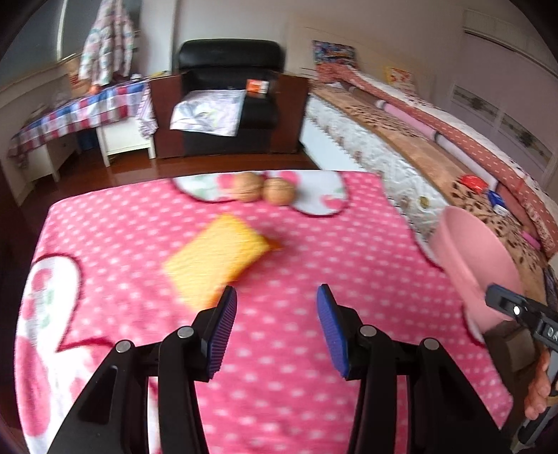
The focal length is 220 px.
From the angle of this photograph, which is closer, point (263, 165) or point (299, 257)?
point (299, 257)

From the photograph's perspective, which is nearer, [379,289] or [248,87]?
[379,289]

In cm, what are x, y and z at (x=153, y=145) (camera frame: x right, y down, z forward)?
(-78.4, -51.5, 114.0)

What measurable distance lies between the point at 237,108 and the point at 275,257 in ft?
3.70

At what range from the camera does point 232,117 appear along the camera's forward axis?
42.81 inches

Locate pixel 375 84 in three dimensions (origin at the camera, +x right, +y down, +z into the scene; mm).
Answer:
(549, -820, 966)

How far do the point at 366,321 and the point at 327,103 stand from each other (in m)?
1.11

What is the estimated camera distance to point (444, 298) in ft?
0.63

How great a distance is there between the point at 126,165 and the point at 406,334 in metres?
1.59

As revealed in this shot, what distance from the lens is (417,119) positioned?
753 mm

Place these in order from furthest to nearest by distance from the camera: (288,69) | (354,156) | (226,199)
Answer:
(288,69) → (354,156) → (226,199)

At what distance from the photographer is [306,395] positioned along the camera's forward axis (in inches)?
4.85

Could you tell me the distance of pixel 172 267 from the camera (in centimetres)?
16.8

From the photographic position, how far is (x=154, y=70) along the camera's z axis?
1.19 m

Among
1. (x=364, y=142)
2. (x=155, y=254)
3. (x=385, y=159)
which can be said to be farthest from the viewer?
(x=364, y=142)

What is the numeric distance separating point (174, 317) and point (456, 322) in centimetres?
28.9

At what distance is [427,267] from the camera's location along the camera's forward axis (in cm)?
22.0

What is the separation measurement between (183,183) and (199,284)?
150 millimetres

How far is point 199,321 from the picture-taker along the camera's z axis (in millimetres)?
84

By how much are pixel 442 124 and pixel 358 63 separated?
132.9cm

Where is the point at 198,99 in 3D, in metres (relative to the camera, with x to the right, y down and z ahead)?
(-0.453, -0.730, 1.037)

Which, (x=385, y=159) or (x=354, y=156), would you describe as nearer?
(x=385, y=159)

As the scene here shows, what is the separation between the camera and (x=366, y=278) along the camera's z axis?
20.7cm
